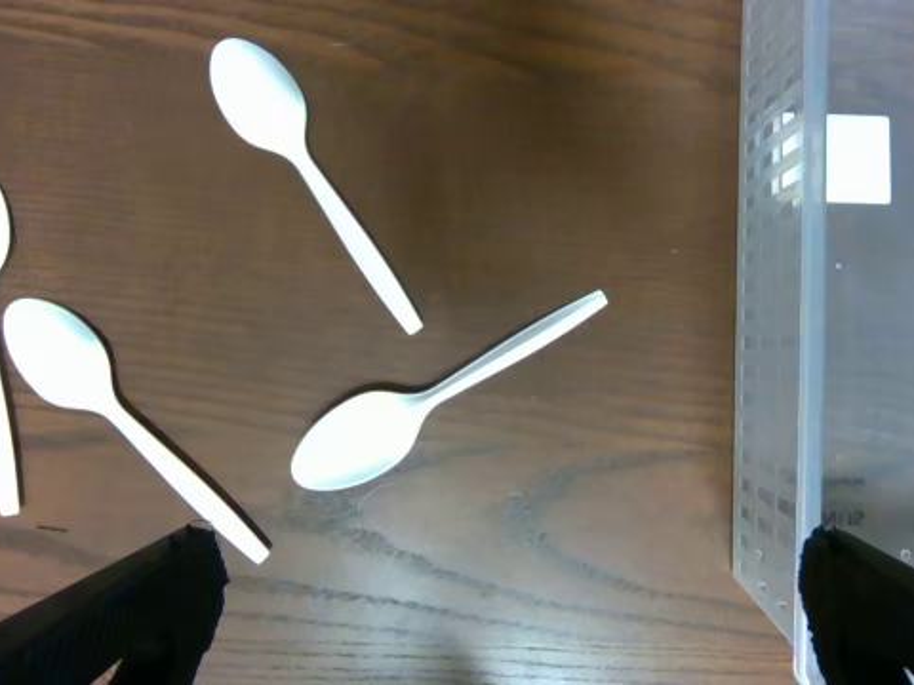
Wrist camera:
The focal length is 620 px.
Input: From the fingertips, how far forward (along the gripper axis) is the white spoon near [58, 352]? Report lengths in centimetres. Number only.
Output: 18.6
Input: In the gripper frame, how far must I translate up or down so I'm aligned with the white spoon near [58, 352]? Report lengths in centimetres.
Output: 5.9 down
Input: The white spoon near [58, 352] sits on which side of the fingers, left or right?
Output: left
